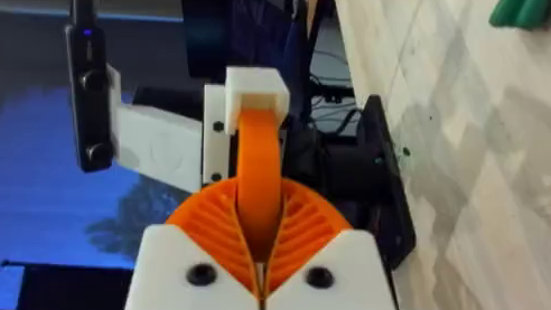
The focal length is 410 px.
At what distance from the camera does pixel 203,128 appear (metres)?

0.287

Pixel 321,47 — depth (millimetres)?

2352

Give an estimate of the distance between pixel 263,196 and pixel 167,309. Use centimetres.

6.4

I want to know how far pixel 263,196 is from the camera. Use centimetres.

17.1

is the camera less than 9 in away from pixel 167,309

yes

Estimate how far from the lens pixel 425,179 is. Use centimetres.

37.7

